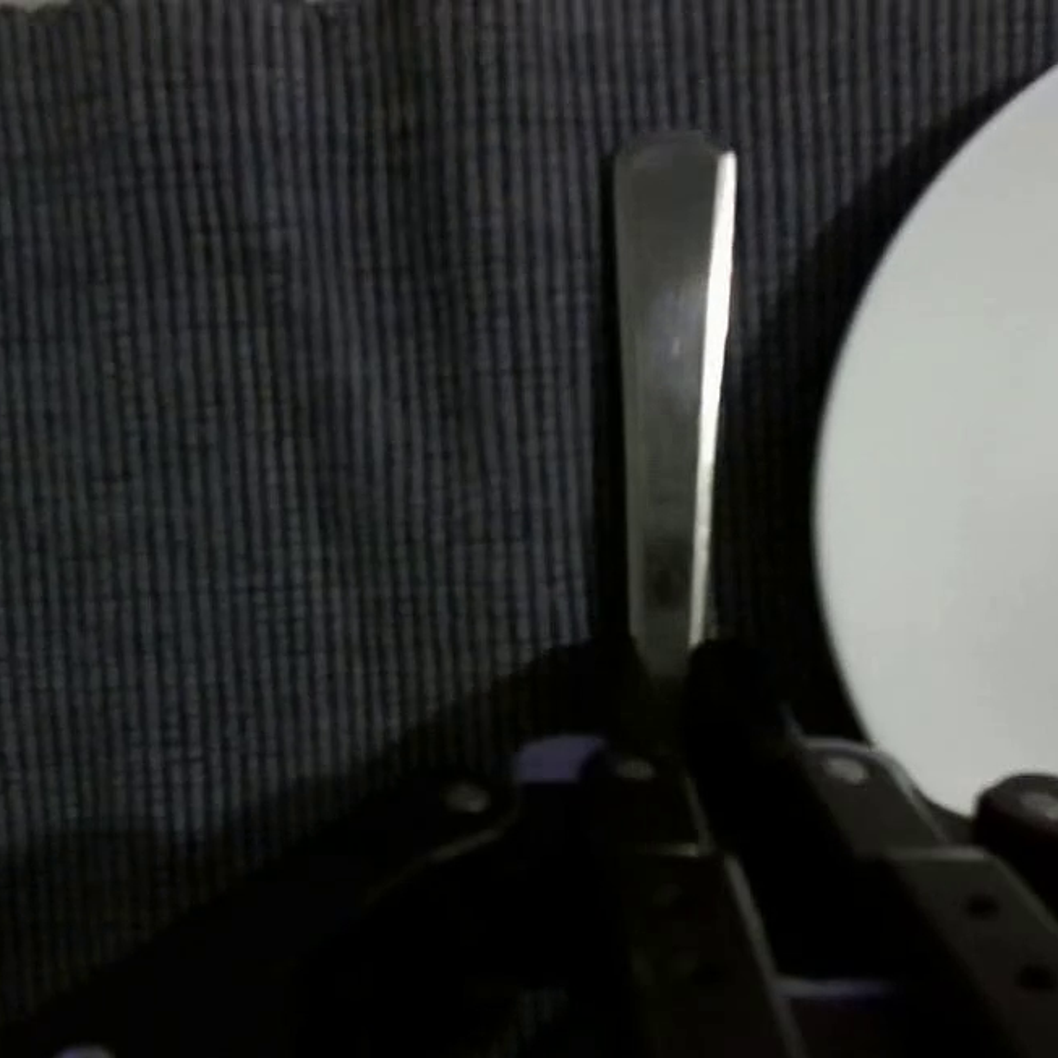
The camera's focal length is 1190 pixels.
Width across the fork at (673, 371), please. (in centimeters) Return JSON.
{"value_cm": 1.4}
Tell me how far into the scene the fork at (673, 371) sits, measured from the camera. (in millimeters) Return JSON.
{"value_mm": 166}
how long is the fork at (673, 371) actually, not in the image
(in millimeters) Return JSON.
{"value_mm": 76}
